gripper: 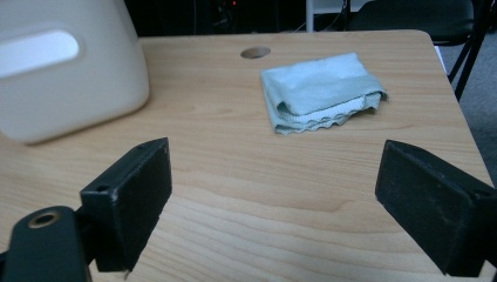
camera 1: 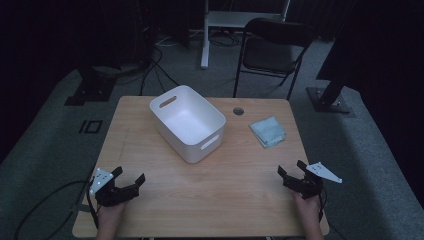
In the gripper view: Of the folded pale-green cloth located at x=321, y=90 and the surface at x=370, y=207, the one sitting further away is the folded pale-green cloth located at x=321, y=90.
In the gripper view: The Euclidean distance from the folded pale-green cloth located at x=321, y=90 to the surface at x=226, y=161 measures 13.7 centimeters.
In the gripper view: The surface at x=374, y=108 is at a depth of 25.8 centimeters.
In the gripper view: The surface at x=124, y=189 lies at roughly 6.5 centimeters from the camera.
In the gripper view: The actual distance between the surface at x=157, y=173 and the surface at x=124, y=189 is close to 2.0 centimeters.
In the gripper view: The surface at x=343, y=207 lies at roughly 18.0 centimeters from the camera.
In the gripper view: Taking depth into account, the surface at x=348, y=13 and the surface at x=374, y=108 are 87.3 centimeters apart.
